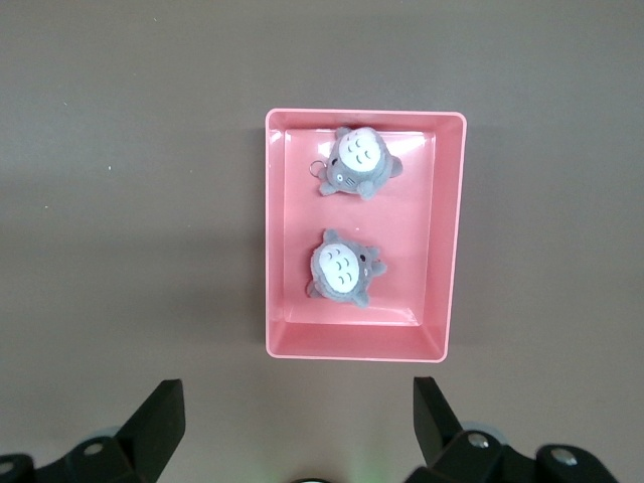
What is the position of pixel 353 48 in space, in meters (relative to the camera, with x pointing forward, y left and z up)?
(0.543, -0.041, 0.273)

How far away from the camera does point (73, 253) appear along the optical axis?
608mm

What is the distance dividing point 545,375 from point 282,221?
0.487 metres

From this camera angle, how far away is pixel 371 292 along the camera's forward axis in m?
0.606

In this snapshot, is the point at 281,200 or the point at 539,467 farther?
the point at 281,200

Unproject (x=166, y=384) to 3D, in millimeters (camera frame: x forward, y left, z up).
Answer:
(147, 60, -54)

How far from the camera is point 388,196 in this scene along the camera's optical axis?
1.896 feet

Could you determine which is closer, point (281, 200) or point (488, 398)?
point (281, 200)

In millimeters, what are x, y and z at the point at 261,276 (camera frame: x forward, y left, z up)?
(606, 98, -51)

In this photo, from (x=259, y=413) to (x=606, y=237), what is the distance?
61.0 cm

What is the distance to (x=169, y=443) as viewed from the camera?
0.444 ft

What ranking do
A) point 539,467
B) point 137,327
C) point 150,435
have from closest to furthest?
point 539,467
point 150,435
point 137,327

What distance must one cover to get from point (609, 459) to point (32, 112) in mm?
1064

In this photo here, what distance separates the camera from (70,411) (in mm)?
657

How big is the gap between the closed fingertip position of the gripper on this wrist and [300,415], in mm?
532

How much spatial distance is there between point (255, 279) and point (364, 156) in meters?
0.255

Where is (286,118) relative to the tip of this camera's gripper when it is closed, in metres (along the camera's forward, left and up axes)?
(0.342, 0.039, 0.222)

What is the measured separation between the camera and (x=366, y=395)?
2.085 feet

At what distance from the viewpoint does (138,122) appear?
569 millimetres

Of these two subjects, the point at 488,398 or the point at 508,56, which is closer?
the point at 508,56

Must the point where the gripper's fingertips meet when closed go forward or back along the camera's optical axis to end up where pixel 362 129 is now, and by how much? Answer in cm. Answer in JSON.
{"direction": "forward", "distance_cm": 35.2}

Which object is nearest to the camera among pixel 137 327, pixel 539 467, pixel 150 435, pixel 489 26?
pixel 539 467

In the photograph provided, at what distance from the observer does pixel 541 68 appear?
1.770 feet

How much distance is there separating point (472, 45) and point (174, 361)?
2.160 ft

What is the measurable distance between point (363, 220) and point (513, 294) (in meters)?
0.259

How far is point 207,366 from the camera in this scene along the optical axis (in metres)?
0.635

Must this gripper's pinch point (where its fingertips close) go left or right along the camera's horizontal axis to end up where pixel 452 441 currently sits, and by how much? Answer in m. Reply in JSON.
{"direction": "right", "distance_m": 0.047}
